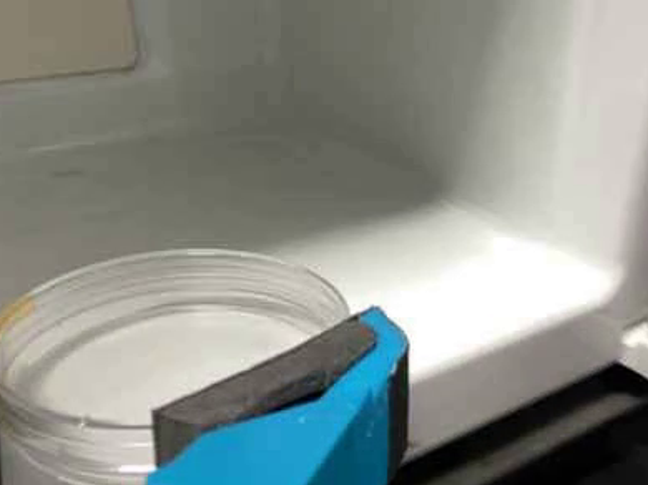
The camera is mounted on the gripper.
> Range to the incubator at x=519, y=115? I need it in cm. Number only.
29
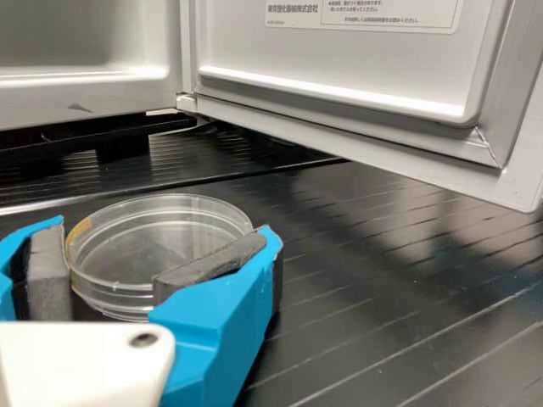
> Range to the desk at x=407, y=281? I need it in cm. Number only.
21
